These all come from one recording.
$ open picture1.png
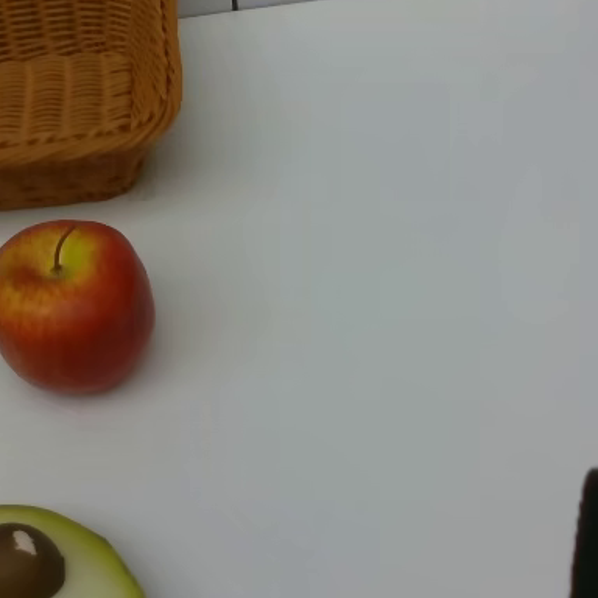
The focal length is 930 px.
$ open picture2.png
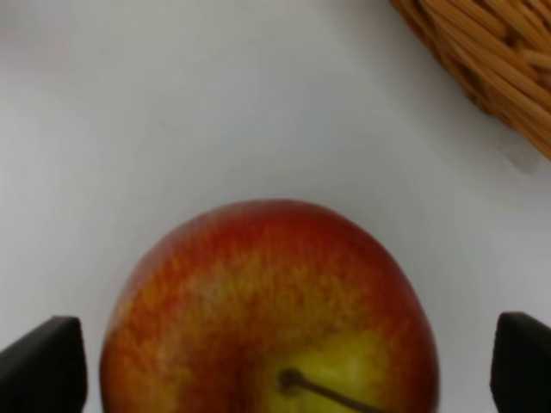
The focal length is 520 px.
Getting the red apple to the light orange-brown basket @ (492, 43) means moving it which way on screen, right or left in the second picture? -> Right.
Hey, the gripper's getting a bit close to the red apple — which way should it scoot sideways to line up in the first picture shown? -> Left.
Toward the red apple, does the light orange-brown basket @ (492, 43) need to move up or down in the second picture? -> Down.
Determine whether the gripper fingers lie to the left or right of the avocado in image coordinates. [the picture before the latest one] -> Right.
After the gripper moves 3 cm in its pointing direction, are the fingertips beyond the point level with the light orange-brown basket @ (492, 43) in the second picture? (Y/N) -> Y.
